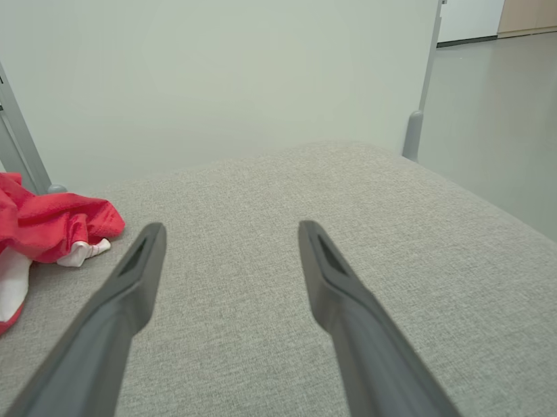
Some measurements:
1. Tell me the distance from the viewpoint to the spot at pixel (439,198). Use centimeters.
36.3 cm
2. Tell me the distance from the viewpoint to the spot at pixel (81,295). Use centimeters.
23.2 cm
3. Tell me the distance from the viewpoint to the spot at pixel (458,287). Use centimeters.
25.8 cm
4. Tell me the distance from the viewpoint to the spot at pixel (330,254). Use centimeters.
9.6 cm
5. Tell me the distance from the viewpoint to the spot at pixel (74,171). Use centimeters.
67.7 cm
6. Tell me the distance from the viewpoint to the spot at pixel (414,282). Use centimeters.
25.8 cm
